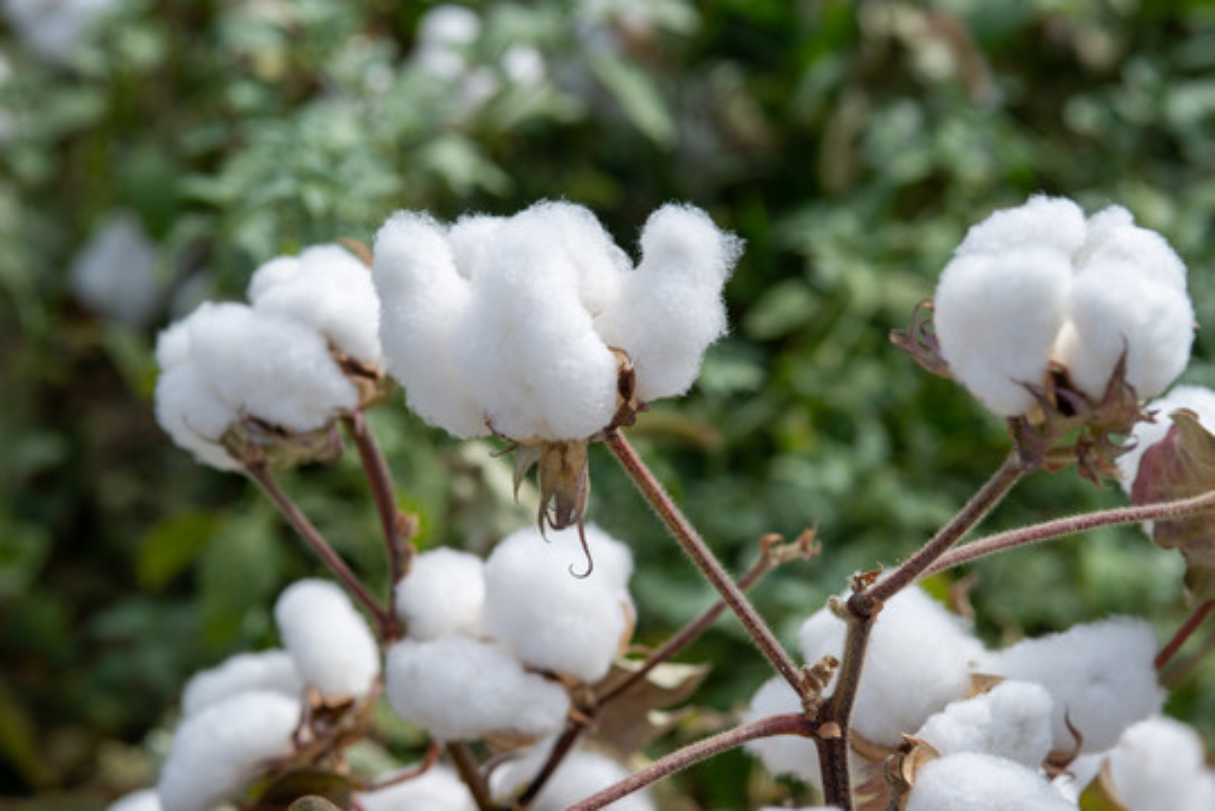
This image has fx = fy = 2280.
Based on the photo, the length of the cotton boll cluster at pixel <546, 316> is estimated at 7 centimetres.
Relative to the camera, the cotton boll cluster at pixel <546, 316> sits at a depth of 49 centimetres.
